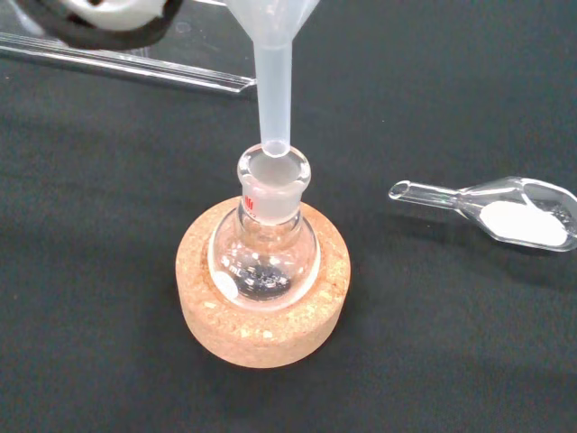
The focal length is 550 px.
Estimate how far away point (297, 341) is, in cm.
23.2
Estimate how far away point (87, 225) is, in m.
0.29
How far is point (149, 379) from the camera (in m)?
0.24
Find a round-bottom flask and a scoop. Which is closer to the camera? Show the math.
Round-bottom flask: pixel (263, 247), depth ≈ 22.2 cm
Scoop: pixel (529, 212), depth ≈ 30.0 cm
Compare the depths: 22.2 < 30.0
Answer: round-bottom flask
